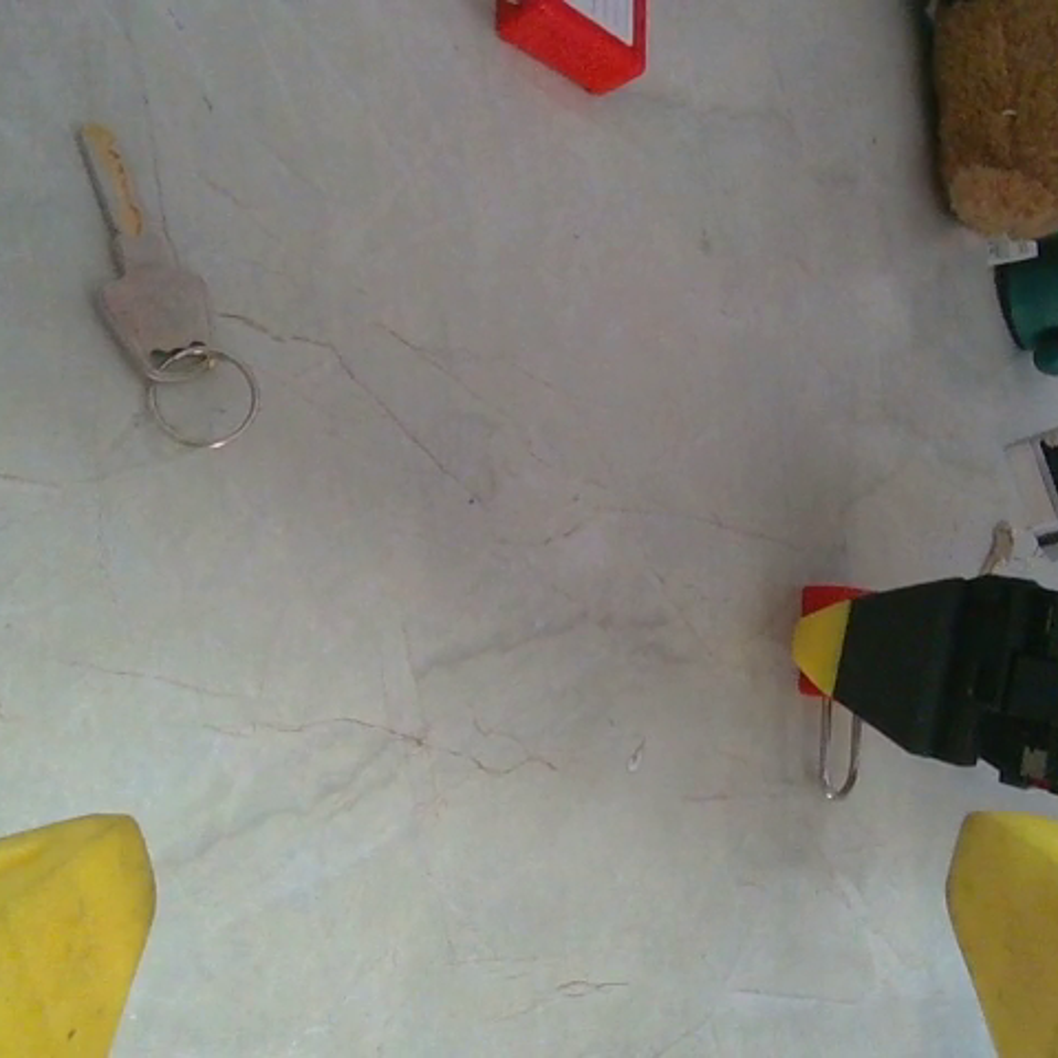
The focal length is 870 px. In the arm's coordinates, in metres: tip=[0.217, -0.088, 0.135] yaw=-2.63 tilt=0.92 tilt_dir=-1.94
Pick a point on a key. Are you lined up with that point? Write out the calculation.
Key: at (153, 307)
Spot straight below the gripper: (129, 740)
Error right in the picture ≈ 0.001 m
Error up in the picture ≈ 0.089 m
Picture right, in the arm's axes = (cos(yaw), sin(yaw)) = (cos(-2.63), sin(-2.63)) = (-0.872, -0.490)
Picture up, in the arm's axes = (-sin(yaw), cos(yaw)) = (0.490, -0.872)
Move = error right × picture right + error up × picture up = 0.001 × (-0.872, -0.490) + 0.089 × (0.490, -0.872) = (0.043, -0.078) m
Goal = tip + move = (0.217, -0.088) + (0.043, -0.078) = (0.260, -0.166) m
Length of the move = √(0.043² + (-0.078)²) = 0.089 m
Lined up (within 0.02 m)? 0.089 ≥ 0.02, so no
